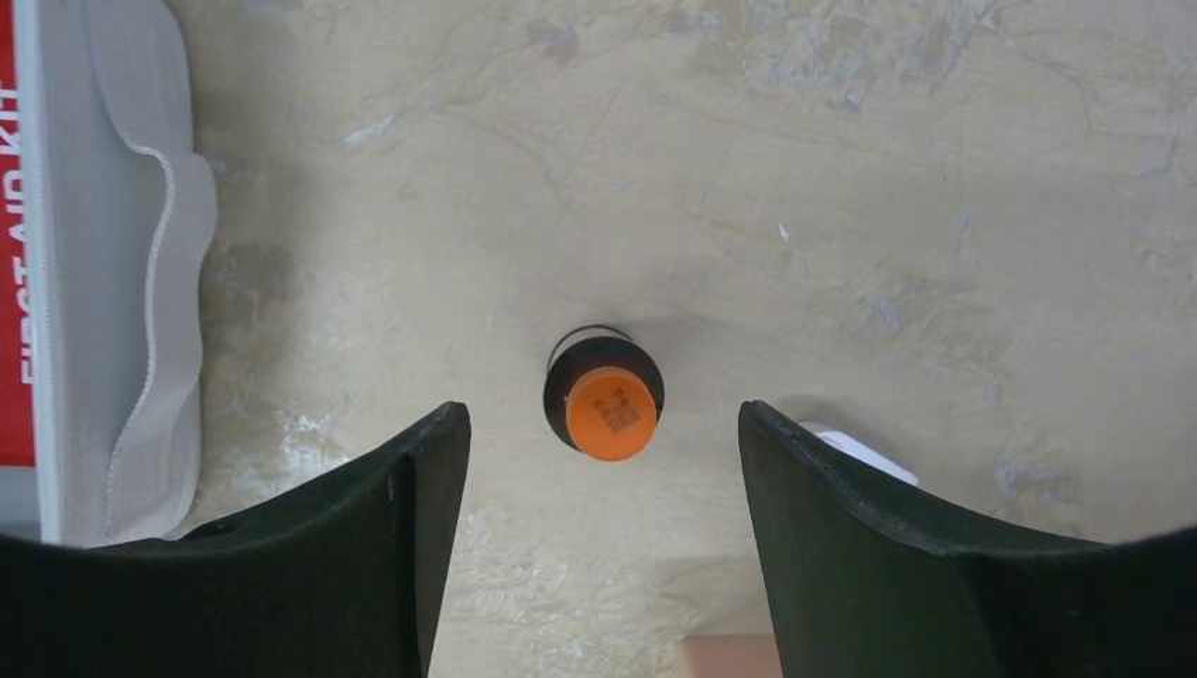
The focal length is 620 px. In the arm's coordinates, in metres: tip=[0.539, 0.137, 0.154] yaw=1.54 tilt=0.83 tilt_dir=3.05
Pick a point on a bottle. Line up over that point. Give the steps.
Bottle: pixel (604, 384)
Where the gripper would land: (596, 389)
Offset right in the picture ≈ 0.002 m
Offset up in the picture ≈ 0.001 m
Picture right, in the arm's axes = (cos(yaw), sin(yaw)) = (cos(1.54), sin(1.54)) = (0.031, 1.000)
Picture up, in the arm's axes = (-sin(yaw), cos(yaw)) = (-1.000, 0.031)
Move = offset right · picture right + offset up · picture up = 0.002 · (0.031, 1.000) + 0.001 · (-1.000, 0.031) = (-0.001, 0.002) m
Target = tip + move = (0.539, 0.137) + (-0.001, 0.002) = (0.538, 0.139) m
Distance to move = √((-0.001)² + 0.002²) = 0.002 m
Already lined up (within 0.02 m)? 0.002 < 0.02, so yes
